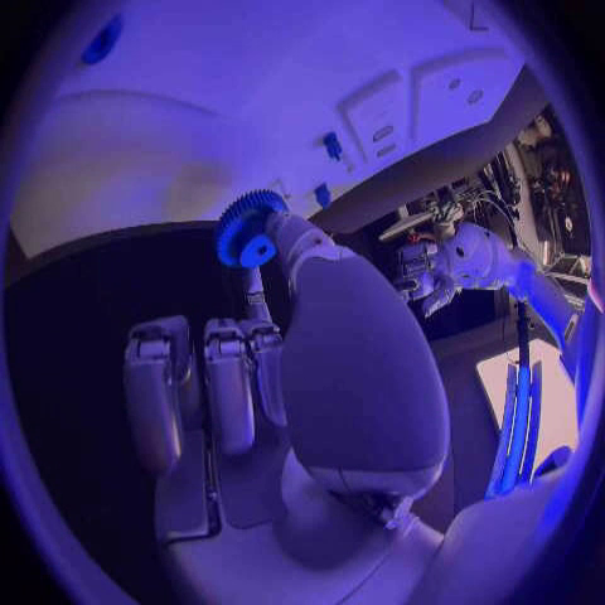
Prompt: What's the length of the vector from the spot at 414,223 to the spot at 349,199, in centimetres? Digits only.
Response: 138.9

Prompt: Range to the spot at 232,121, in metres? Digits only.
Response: 0.079

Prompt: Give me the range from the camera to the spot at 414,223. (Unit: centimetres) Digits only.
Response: 125.6

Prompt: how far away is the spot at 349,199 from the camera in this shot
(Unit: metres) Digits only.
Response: 0.309

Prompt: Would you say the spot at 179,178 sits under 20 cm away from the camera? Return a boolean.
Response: true

